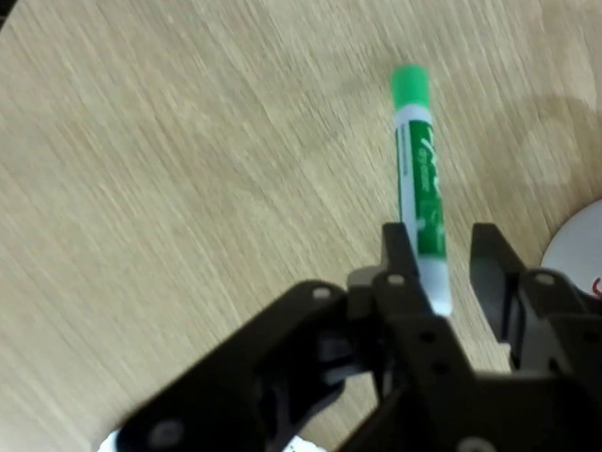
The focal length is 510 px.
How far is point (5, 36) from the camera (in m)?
0.234
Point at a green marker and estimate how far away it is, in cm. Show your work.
Location: (416, 156)
Edges: (398, 193), (439, 189)
Size in pixels = sqrt((439 - 398)^2 + (193 - 189)^2) = 41 px
Physical size ≈ 1.4 cm
Distance from the camera = focal length * physical size / size in pixels = 510 * 1.4 / 41 = 17.4 cm
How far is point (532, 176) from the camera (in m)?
0.259
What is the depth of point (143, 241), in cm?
26.7
